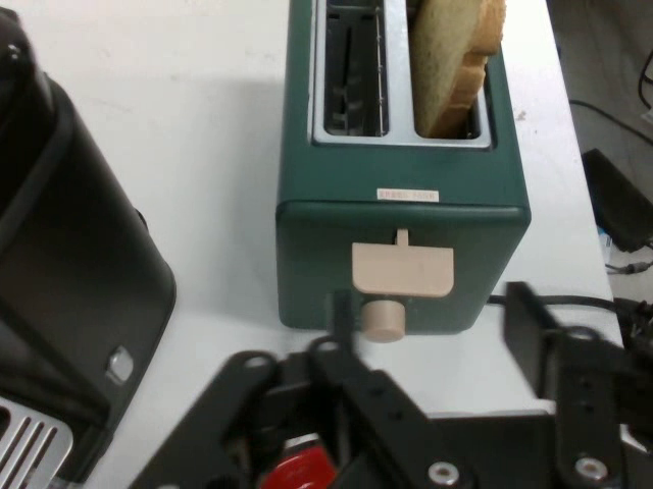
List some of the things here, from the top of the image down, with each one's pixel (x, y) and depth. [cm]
- bread slice: [452, 42]; 32.8 cm
- black power adapter: [620, 209]; 112.5 cm
- green toaster: [420, 231]; 30.5 cm
- black coffee machine: [88, 296]; 31.8 cm

